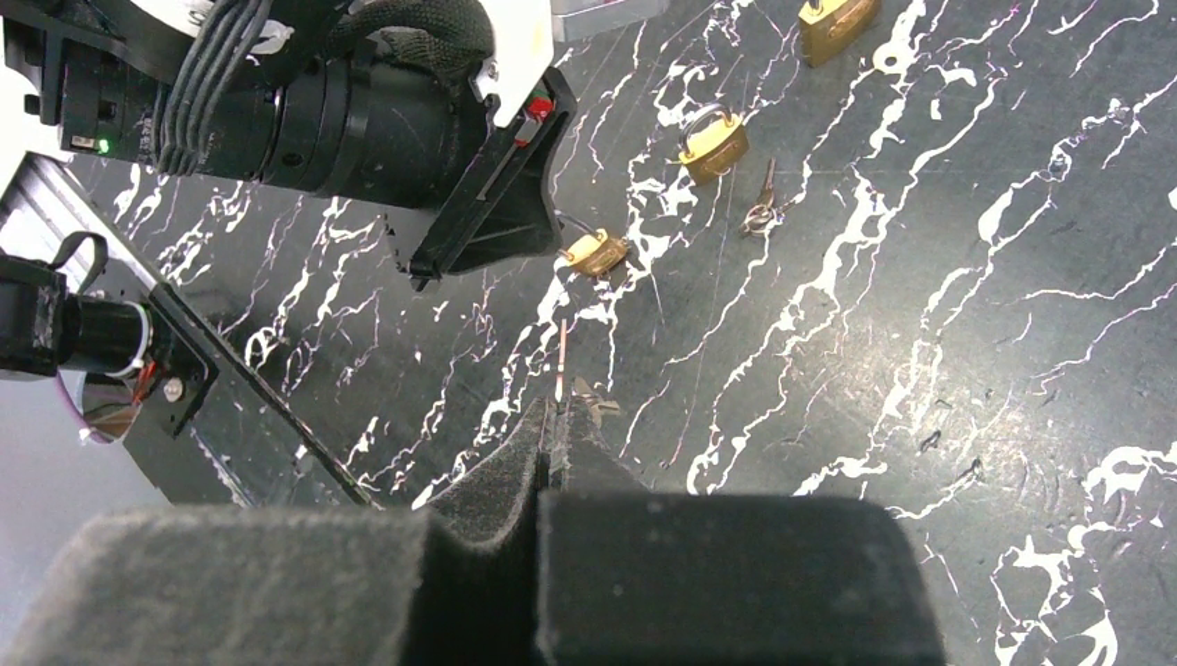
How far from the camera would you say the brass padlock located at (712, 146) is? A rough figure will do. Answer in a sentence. The brass padlock located at (712, 146) is at a depth of 0.32m.
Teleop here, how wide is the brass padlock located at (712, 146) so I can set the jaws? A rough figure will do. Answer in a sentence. The breadth of the brass padlock located at (712, 146) is about 0.04m.
